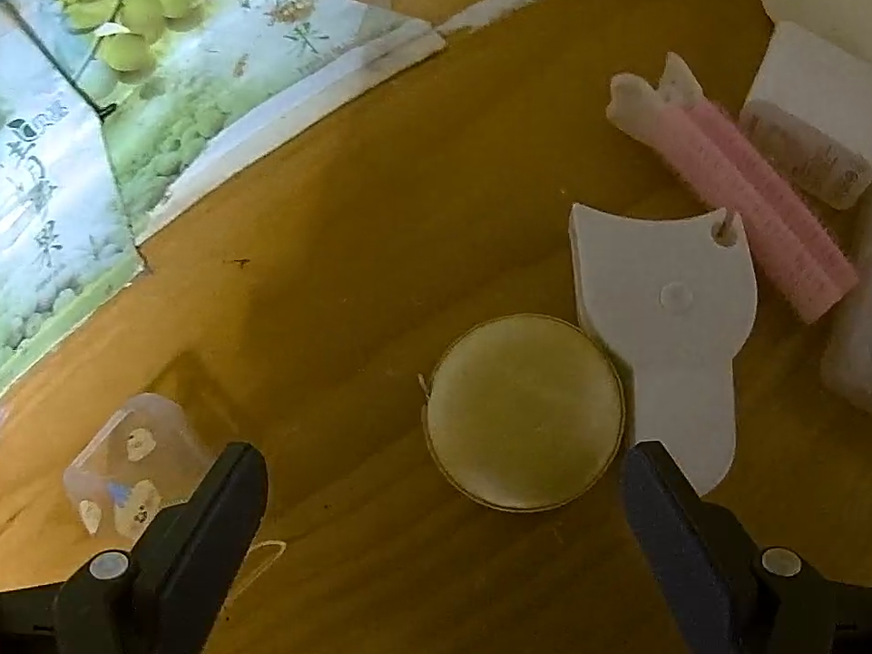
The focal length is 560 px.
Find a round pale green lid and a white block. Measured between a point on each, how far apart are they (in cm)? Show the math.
Round pale green lid: pixel (525, 412), depth ≈ 14.1 cm
White block: pixel (813, 114), depth ≈ 14.9 cm
Offset across the image ≈ 13.8 cm
Depth offset = 14.9 − 14.1 = 0.8 cm
Straight-line distance = √(offset across the image² + depth offset²) = √(13.8² + 0.8²) = 13.8 cm
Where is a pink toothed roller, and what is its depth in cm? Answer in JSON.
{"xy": [754, 186], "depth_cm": 15.1}
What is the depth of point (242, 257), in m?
0.19
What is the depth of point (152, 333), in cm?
18.4
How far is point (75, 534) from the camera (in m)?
0.16
